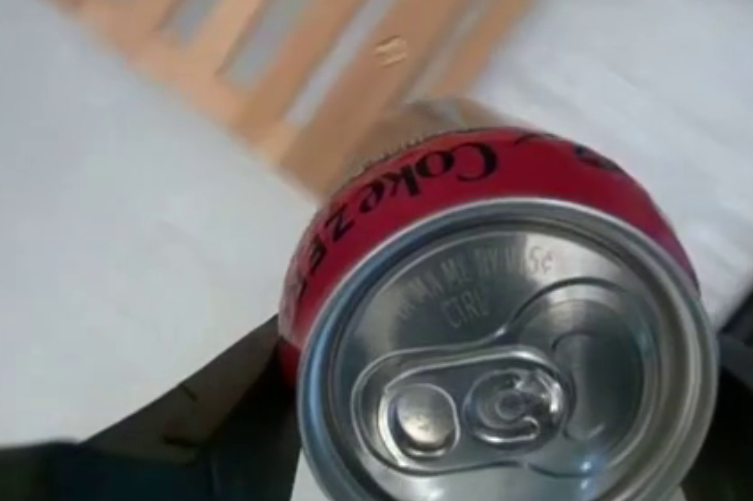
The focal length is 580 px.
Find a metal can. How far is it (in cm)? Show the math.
Pixel: (493, 328)
Edges: (289, 345), (718, 345)
Size in the image = 718 − 289 = 429 px
Real size ≈ 5.6 cm
Distance from the camera = focal length × real size ÷ size in the image = 580 × 5.6 ÷ 429 = 7.6 cm
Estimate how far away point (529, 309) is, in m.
0.07
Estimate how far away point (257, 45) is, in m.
0.20
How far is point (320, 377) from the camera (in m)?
0.08
